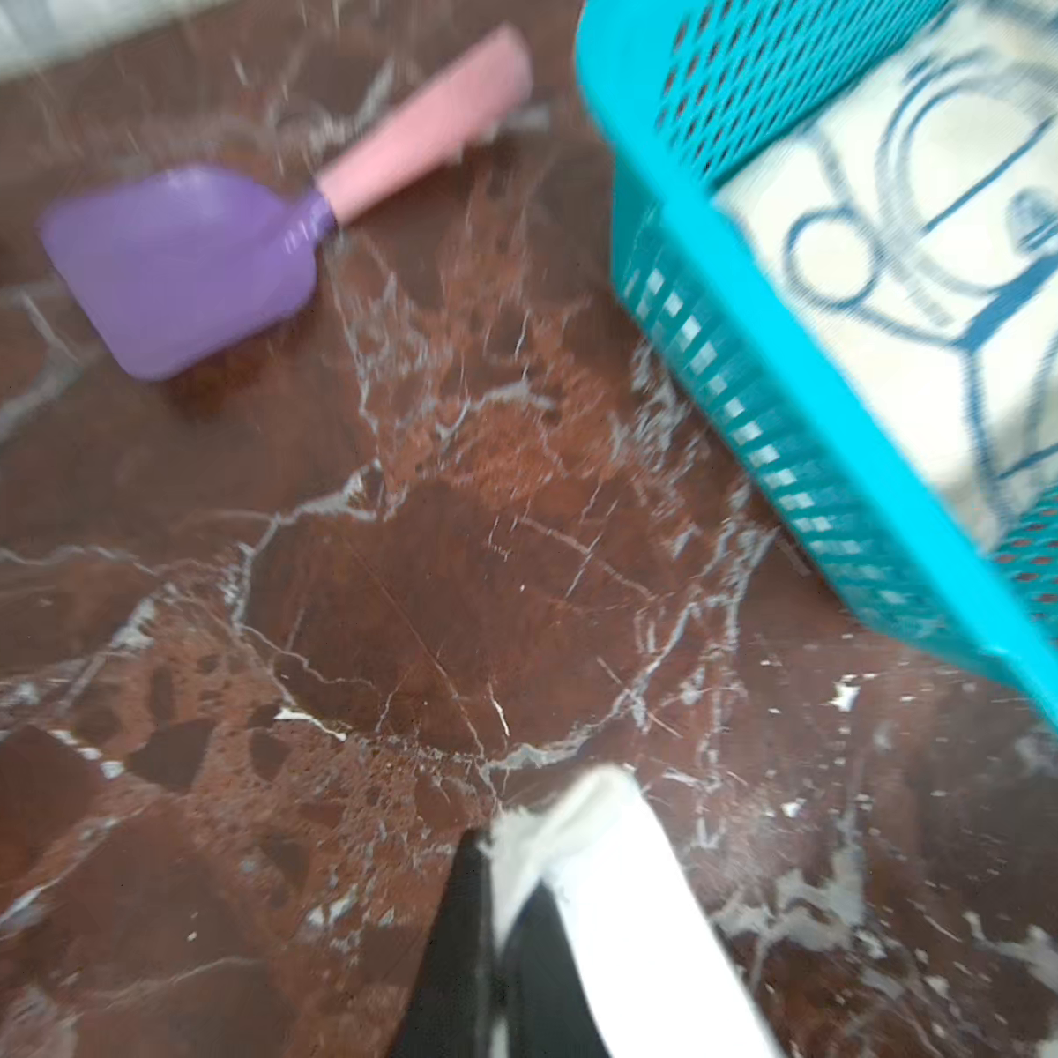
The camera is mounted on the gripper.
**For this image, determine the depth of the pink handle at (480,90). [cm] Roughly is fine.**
25 cm

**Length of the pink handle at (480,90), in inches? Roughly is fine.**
4 in

